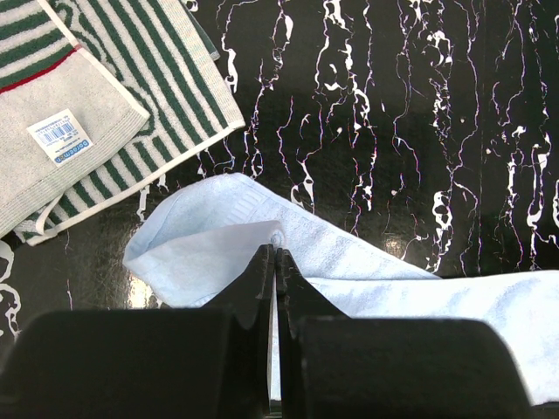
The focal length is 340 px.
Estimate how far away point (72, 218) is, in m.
0.301
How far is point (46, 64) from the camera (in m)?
0.288
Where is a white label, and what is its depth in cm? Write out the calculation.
Position in the image: (58, 134)
Endpoints: (42, 149), (79, 123)
Span in pixels = √((79 - 42)² + (149 - 123)²) = 45 px
Actual span ≈ 3.5 cm
Distance from the camera = focal length × actual span / span in pixels = 340 × 3.5 / 45 = 26.4 cm
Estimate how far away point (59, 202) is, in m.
0.297
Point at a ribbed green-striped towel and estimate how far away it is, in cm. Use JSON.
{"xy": [148, 43], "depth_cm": 31.5}
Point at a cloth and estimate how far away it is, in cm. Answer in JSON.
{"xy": [49, 76], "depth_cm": 28.8}
